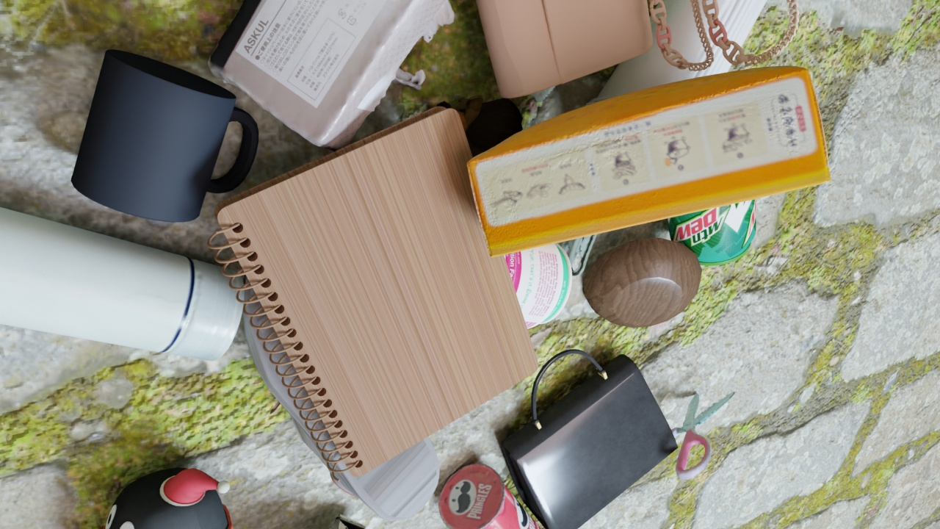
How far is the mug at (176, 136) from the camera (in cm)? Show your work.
Edge pixels: (86, 121), (252, 166)
Real size ≈ 10.4 cm
Size in pixels = √((252 − 86)² + (166 − 121)²) = 172 px
Focal length ≈ 670 px
Distance = focal length × real size ÷ size in pixels = 670 × 10.4 ÷ 172 = 40.5 cm
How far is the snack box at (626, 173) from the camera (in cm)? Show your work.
Edge pixels: (474, 198), (820, 118)
Real size ≈ 23.6 cm
Size in pixels = √((820 − 474)² + (198 − 118)²) = 355 px
Distance = focal length × real size ÷ size in pixels = 670 × 23.6 ÷ 355 = 44.5 cm
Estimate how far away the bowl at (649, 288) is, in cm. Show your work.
Edge pixels: (582, 281), (700, 281)
Real size ≈ 11.6 cm
Size in pixels = 700 − 582 = 118 px
Distance = focal length × real size ÷ size in pixels = 670 × 11.6 ÷ 118 = 65.9 cm
